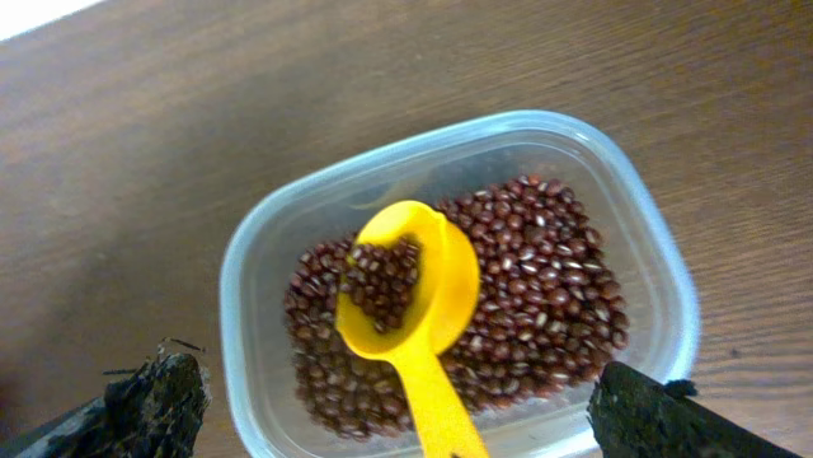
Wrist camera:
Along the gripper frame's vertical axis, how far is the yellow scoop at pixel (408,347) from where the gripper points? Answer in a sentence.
In the gripper's frame, the vertical correction needed to align with the yellow scoop at pixel (408,347) is 0.025 meters down.
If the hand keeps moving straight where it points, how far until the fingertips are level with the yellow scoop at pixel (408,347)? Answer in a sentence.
Along the gripper's pointing direction, the yellow scoop at pixel (408,347) lies ahead of the fingertips by 0.040 meters.
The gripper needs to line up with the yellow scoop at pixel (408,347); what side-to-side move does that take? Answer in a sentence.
The lateral offset of the yellow scoop at pixel (408,347) from the gripper fingertips is 0.002 meters to the right.
